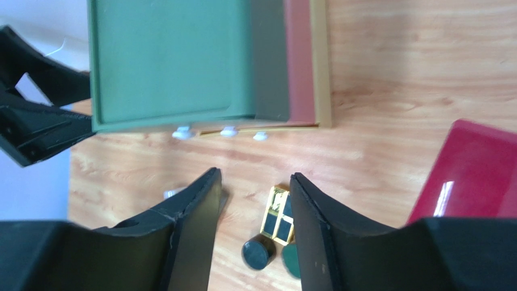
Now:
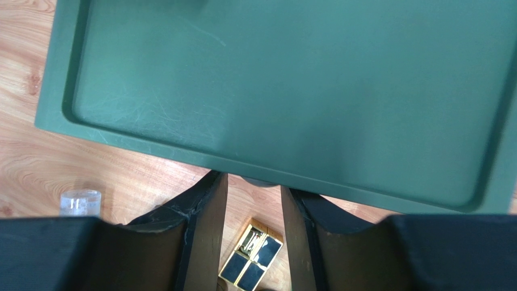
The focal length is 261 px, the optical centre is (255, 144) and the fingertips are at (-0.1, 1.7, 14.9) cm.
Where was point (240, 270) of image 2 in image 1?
[274, 225]
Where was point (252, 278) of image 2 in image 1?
[283, 231]
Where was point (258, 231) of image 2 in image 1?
[280, 191]
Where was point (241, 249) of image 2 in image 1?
[271, 208]
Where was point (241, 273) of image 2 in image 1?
[276, 228]
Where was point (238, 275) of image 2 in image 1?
[273, 229]
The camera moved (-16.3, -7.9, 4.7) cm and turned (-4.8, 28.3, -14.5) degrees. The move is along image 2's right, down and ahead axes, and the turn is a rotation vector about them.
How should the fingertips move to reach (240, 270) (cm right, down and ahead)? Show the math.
Same point in image 1: (274, 225)
Lens distortion: small
With the camera's turn undone = (274, 225) rotated by (4.8, -28.3, 14.5) degrees = (119, 194)
Shift in x = 119 - 240 = -121 px
Pixels from centre = 119 - 255 = -136 px
Depth = (focal length * move right - pixels from centre * move ahead) / shift = (261 * (-16.3) - (-136) * 4.7) / (-121) = (-4254.3 - (-639.2)) / (-121) = -3615.1 / (-121) = 29.9 cm
Right of the camera = (x - centre x) * depth / focal length = (240 - 255) * 29.9 / 261 = -1.7 cm
Down from the camera = (y - centre y) * depth / focal length = (270 - 144) * 29.9 / 261 = 14.4 cm
Offset = (right, down, depth) - fingertips = (-1.7, 14.4, 29.9) - (-0.1, 1.7, 14.9) = (-1.6, 12.7, 15.0) cm
Is that point where the fingertips would close? no
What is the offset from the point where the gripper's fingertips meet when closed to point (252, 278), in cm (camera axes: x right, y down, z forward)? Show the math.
Same point in image 1: (283, 231)
Lens distortion: small
With the camera's turn undone = (283, 231) rotated by (4.8, -28.3, 14.5) degrees = (128, 201)
Shift in x = 128 - 252 = -124 px
Pixels from centre = 128 - 255 = -127 px
Depth = (focal length * move right - pixels from centre * move ahead) / shift = (261 * (-16.3) - (-127) * 4.7) / (-124) = (-4254.3 - (-596.9)) / (-124) = -3657.4 / (-124) = 29.5 cm
Right of the camera = (x - centre x) * depth / focal length = (252 - 255) * 29.5 / 261 = -0.3 cm
Down from the camera = (y - centre y) * depth / focal length = (278 - 144) * 29.5 / 261 = 15.1 cm
Offset = (right, down, depth) - fingertips = (-0.3, 15.1, 29.5) - (-0.1, 1.7, 14.9) = (-0.2, 13.4, 14.6) cm
Is that point where the fingertips would close? no
